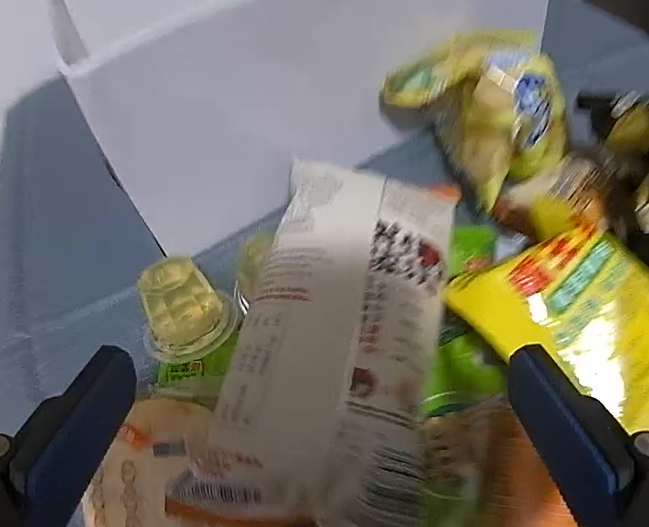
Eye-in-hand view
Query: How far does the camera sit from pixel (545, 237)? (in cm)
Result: 16.9 cm.
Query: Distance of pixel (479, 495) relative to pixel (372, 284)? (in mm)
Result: 85 mm.
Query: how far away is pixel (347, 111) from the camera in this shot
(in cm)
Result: 21.2 cm.
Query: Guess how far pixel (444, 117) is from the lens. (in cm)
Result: 22.9 cm.
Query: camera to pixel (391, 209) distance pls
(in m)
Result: 0.169 m.
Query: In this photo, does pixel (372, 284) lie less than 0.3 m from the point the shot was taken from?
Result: Yep.
